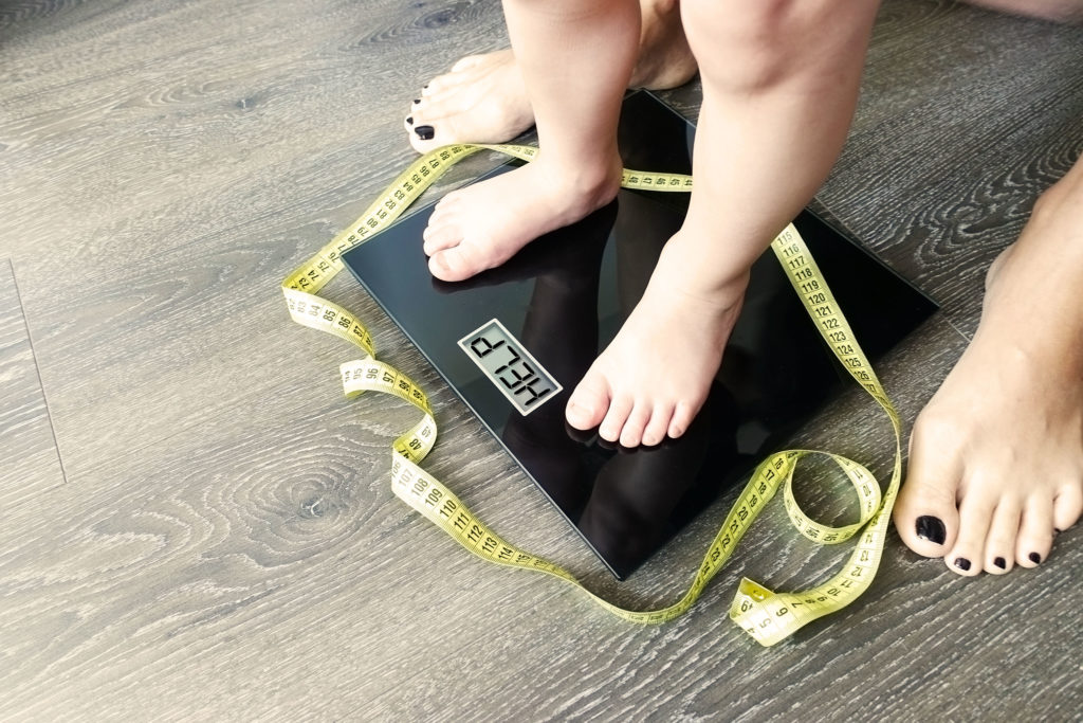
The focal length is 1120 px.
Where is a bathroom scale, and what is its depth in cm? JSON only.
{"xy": [586, 308], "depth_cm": 82.0}
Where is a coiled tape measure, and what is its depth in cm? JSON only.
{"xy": [754, 495], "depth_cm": 74.6}
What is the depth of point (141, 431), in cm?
80.2
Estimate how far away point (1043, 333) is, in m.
0.740
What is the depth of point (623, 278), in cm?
83.3
